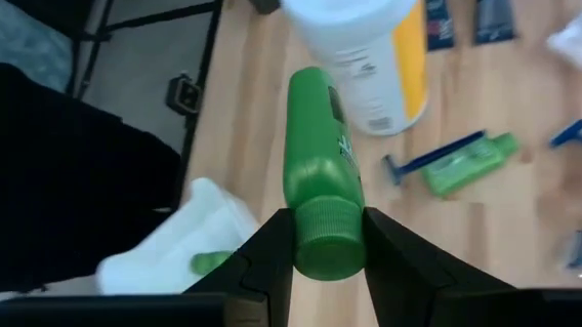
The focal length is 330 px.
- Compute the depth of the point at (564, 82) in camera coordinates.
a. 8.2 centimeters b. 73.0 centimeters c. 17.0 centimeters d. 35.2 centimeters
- d
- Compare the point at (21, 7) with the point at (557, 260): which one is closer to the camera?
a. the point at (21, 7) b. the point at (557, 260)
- b
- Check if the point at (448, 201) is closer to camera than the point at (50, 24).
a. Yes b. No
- a
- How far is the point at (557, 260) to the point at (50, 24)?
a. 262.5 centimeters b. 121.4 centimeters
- a
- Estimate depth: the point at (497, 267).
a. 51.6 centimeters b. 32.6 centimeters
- b
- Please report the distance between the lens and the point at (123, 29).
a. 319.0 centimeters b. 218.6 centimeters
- b
